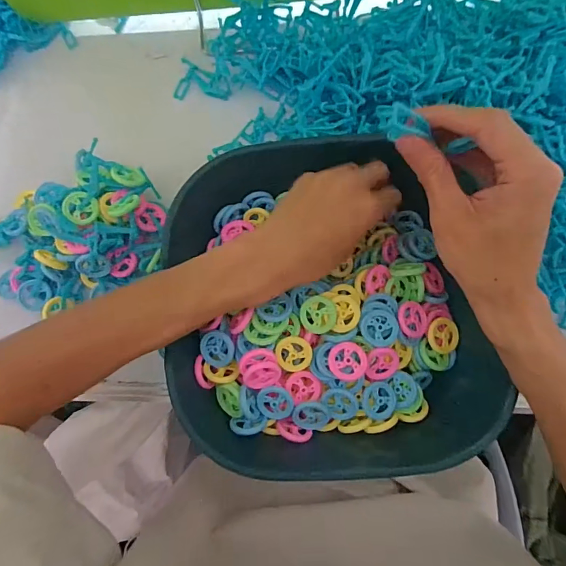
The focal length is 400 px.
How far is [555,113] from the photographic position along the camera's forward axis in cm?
35.7

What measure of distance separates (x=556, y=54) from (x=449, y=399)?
0.312 metres

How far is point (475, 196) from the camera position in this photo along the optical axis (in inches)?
9.37

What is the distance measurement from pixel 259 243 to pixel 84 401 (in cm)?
25.9

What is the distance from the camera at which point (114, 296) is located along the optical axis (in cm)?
28.5

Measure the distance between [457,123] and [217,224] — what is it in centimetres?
20.8

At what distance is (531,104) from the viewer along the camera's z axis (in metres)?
0.349

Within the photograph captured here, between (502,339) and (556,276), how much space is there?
0.512 ft

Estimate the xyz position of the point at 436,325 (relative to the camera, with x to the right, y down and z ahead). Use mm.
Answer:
(128, 35, 337)

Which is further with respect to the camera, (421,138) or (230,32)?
(230,32)

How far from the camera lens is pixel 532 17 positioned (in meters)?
0.375

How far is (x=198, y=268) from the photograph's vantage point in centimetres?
28.5

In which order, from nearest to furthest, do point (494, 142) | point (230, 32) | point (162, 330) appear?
point (494, 142), point (162, 330), point (230, 32)

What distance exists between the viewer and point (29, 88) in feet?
1.450

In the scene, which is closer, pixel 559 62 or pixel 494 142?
pixel 494 142

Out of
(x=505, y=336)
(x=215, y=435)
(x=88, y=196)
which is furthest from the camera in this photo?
(x=88, y=196)

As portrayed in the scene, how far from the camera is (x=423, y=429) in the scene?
1.061ft

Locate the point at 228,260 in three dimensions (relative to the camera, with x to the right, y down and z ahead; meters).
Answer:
(-0.039, -0.016, 0.285)

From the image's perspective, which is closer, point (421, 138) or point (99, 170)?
point (421, 138)

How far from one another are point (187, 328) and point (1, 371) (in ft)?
0.398

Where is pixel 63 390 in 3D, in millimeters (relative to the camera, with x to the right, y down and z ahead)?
(-145, 71, 268)

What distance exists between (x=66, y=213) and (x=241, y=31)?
0.249m

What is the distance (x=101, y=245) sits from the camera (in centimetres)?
35.9
